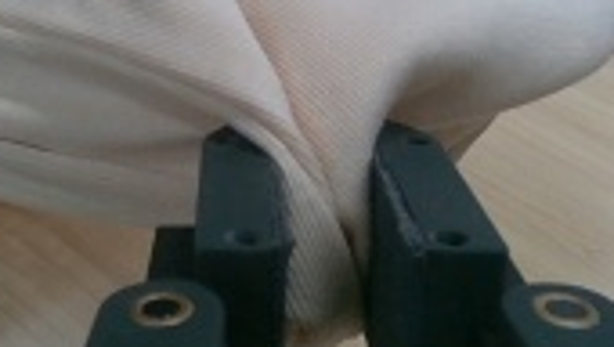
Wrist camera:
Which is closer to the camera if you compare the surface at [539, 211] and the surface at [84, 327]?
the surface at [84, 327]
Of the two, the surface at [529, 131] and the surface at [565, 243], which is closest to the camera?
The surface at [565, 243] is nearer the lens.
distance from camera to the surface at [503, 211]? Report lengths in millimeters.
357 millimeters or so.
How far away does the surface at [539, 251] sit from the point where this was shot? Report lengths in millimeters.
Depth: 342 millimeters.
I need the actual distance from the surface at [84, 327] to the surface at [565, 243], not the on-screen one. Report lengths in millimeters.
205 millimeters
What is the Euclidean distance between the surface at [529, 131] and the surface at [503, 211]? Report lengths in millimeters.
approx 66 millimeters
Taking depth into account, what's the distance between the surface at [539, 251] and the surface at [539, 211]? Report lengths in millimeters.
Somewhere around 26 millimeters.
